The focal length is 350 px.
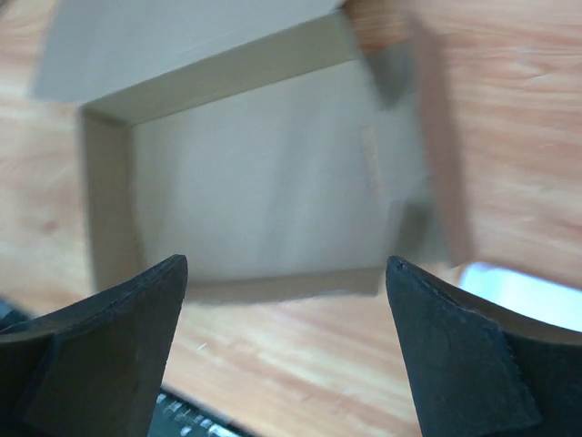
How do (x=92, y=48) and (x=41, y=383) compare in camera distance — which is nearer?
(x=41, y=383)

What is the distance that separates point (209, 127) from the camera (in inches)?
13.60

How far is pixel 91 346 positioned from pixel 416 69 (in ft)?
0.94

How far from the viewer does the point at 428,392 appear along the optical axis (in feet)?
0.34

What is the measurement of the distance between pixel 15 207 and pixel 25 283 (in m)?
0.10

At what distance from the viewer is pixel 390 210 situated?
28.7 centimetres

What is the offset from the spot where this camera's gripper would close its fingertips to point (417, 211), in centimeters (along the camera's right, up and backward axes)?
(10.9, 2.3, -13.1)

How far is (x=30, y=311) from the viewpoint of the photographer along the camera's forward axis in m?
0.44

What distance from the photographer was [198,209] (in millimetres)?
351

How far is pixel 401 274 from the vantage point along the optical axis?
0.13 meters

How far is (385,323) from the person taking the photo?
291 millimetres

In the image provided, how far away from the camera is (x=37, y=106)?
432mm

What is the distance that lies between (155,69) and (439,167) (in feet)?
0.84

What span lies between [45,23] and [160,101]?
0.22 m

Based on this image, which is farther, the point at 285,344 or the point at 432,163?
the point at 285,344

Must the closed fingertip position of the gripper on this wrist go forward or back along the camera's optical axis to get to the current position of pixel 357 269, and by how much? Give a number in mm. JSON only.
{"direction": "forward", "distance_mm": 149}

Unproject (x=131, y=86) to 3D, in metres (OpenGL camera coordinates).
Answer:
(-0.144, 0.119, -0.321)

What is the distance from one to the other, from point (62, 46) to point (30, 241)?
0.24 m

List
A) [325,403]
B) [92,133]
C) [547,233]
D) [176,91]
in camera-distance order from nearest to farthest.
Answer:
[547,233] < [325,403] < [176,91] < [92,133]

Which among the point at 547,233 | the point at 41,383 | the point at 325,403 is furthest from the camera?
the point at 325,403

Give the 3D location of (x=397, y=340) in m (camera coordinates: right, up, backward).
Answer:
(0.089, -0.101, -0.287)

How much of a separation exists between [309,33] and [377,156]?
0.358 ft

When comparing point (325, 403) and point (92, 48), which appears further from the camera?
point (92, 48)

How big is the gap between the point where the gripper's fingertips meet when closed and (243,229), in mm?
189

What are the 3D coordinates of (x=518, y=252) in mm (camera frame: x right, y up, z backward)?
(168, -26, -256)

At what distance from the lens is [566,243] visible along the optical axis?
246mm

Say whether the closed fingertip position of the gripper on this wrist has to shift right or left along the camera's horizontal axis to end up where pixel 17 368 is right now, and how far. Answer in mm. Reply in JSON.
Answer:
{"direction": "left", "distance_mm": 38}
